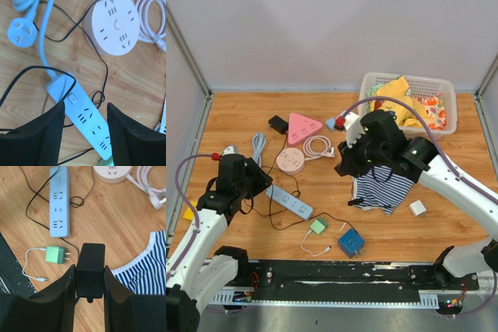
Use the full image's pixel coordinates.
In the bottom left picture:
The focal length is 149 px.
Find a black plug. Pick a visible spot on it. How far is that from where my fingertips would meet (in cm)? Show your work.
Where the fingertips would meet: pixel (90, 267), depth ~ 14.9 cm
Black plug: pixel (91, 255), depth ~ 14.4 cm
Forward = object depth - fingertip depth = 14.4 - 14.9 = -0.5 cm
Right of the fingertips ~ 0.0 cm
Down from the fingertips ~ -1.3 cm
Distance = sqrt(forward**2 + right**2 + down**2) = sqrt((-0.5)**2 + 0.0**2 + (-1.3)**2) = 1.4 cm
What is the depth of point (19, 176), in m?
0.401
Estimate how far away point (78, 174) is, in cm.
38.4
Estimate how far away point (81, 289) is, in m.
0.132
